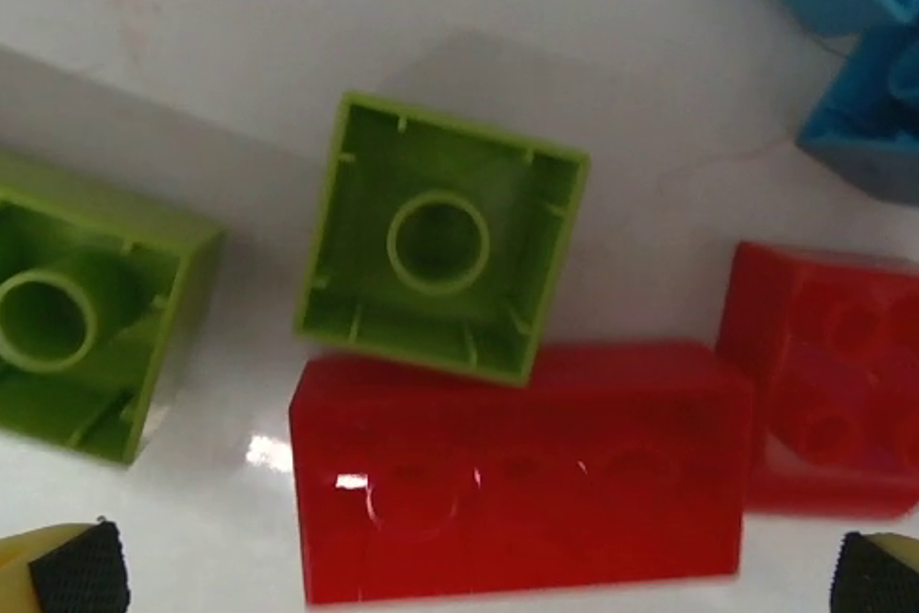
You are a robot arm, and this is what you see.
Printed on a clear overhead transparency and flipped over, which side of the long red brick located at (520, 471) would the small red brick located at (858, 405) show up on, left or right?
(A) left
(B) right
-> A
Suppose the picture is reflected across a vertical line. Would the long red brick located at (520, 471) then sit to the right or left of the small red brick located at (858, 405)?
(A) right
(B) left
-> A
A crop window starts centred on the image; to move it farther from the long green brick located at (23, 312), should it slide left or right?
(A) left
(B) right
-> B
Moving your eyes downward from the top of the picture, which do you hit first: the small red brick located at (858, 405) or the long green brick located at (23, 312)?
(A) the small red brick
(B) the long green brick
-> B
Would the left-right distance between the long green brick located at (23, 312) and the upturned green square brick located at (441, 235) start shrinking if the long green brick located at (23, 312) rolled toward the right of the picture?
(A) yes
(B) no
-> A
